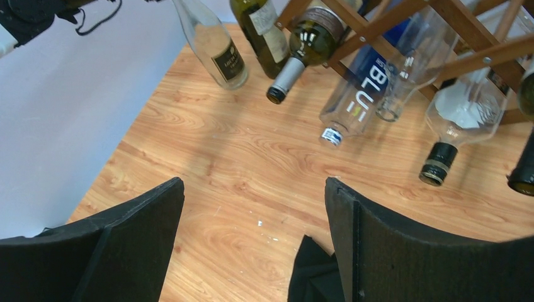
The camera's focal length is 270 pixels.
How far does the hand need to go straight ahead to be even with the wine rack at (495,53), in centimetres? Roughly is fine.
19 centimetres
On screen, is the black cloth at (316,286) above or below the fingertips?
below
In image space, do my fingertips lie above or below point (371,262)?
above
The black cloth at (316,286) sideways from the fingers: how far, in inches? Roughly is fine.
3 inches to the right
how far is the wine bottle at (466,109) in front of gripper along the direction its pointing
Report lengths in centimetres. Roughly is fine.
18 centimetres
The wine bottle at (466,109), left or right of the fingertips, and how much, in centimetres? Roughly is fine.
26 centimetres to the right
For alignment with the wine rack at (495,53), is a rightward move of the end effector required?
yes
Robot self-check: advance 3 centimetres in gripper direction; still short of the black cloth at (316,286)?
no
